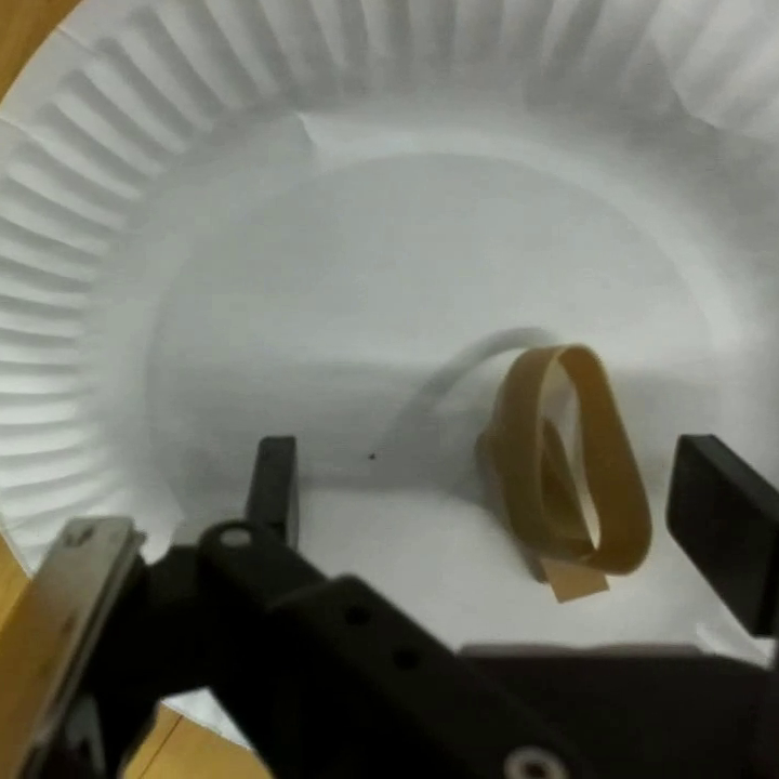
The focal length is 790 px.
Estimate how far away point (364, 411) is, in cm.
18.7
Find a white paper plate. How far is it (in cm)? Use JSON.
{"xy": [314, 198], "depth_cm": 16.7}
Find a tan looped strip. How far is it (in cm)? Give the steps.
Position in the image: (559, 526)
Edges: (524, 352), (597, 570)
Apparent span = sqrt((597 - 524)**2 + (570 - 352)**2) = 230 px
Real span ~ 5.1 cm
Depth = focal length * real span / apparent span = 790 * 5.1 / 230 = 17.5 cm
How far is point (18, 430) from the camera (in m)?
0.193
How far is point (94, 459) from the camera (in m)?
0.199
